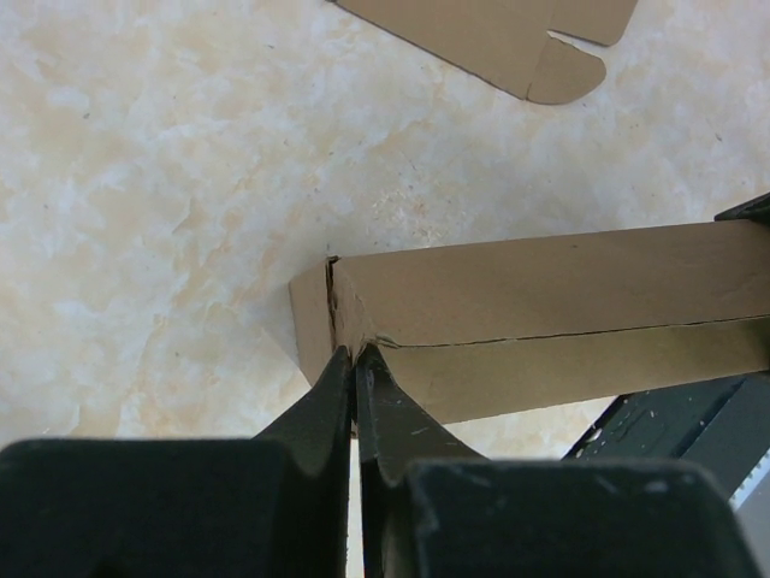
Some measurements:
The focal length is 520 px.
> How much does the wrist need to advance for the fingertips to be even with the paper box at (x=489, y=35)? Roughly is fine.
31 cm
